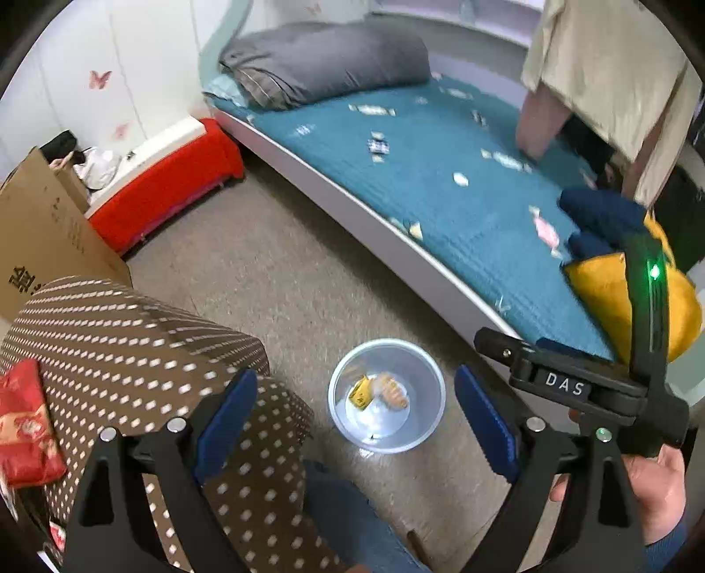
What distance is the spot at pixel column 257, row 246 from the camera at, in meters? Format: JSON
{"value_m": 1.043}

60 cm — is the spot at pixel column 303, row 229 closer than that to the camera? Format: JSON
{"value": false}

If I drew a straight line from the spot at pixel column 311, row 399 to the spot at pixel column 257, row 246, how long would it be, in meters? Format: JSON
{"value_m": 0.642}

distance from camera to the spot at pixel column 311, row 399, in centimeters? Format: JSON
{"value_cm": 76.8}

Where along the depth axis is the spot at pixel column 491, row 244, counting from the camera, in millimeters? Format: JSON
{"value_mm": 500}

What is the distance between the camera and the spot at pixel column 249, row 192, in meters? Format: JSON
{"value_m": 1.206}

